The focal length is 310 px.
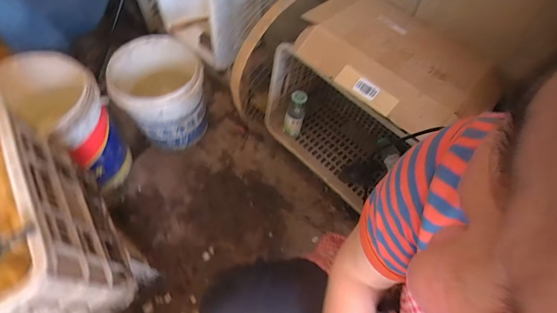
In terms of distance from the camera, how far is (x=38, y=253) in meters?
0.38

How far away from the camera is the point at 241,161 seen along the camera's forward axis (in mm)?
1114

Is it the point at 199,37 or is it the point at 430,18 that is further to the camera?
the point at 199,37

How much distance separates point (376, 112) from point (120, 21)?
3.715 feet

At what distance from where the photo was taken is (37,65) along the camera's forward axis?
0.84 metres

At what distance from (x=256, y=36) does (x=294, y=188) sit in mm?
529

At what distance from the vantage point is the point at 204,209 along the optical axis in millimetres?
1009

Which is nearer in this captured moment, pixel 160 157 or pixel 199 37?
pixel 160 157

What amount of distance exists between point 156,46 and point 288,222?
71.9cm

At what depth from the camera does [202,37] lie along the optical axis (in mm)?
1228

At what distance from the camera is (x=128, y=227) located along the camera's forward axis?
3.216 ft

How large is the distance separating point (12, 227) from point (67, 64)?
0.61 metres

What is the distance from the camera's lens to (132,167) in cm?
110.3

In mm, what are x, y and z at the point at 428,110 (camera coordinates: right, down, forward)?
(309, -94, 634)

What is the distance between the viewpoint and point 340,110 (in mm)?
1169

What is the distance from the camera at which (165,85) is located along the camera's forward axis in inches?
40.83

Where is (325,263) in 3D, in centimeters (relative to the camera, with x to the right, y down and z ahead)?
(7.9, 18.1, 51.7)

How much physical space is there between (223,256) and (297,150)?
416mm

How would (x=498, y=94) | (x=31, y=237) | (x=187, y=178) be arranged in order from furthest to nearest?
(x=187, y=178)
(x=498, y=94)
(x=31, y=237)

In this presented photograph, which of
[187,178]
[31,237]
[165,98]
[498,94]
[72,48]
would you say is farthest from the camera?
[72,48]

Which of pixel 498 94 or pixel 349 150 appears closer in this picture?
pixel 498 94

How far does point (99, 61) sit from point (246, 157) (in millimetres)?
778

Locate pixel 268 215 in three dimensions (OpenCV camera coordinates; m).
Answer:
(-0.033, 0.199, 1.033)
